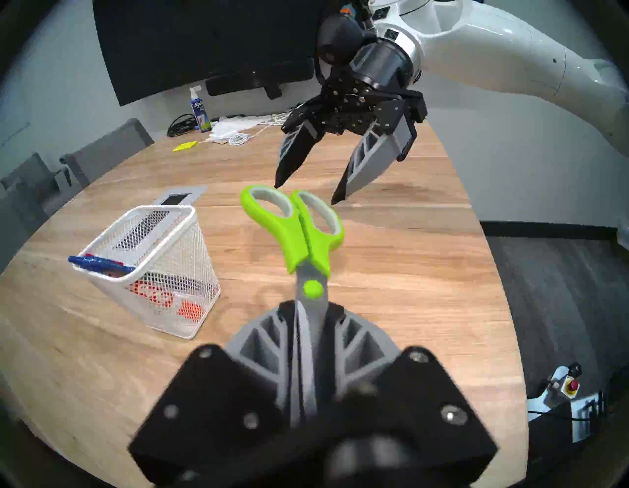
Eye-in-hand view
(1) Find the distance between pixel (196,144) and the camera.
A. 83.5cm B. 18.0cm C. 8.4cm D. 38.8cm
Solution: A.
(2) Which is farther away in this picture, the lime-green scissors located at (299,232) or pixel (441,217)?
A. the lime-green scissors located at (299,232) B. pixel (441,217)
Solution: B.
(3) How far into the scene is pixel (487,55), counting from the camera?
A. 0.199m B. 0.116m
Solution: A.
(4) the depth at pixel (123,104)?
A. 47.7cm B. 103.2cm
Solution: B.
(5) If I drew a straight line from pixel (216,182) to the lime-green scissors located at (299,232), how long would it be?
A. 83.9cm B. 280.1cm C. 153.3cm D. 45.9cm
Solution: D.
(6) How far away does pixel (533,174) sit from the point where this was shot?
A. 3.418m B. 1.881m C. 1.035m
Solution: C.
